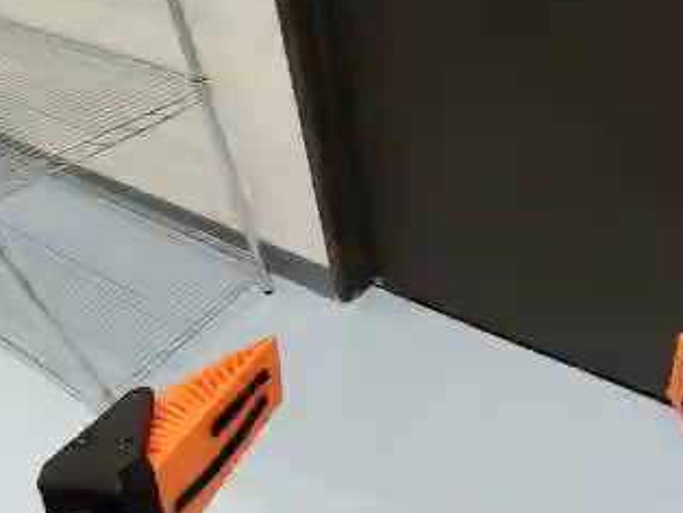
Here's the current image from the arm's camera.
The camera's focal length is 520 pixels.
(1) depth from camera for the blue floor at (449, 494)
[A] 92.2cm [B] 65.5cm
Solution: [A] 92.2cm
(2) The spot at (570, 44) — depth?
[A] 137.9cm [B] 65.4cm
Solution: [B] 65.4cm
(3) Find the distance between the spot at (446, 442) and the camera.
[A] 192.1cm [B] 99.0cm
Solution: [B] 99.0cm
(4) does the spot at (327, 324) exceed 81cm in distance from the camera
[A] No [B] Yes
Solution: [B] Yes
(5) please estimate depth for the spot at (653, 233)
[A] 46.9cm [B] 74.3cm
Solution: [B] 74.3cm
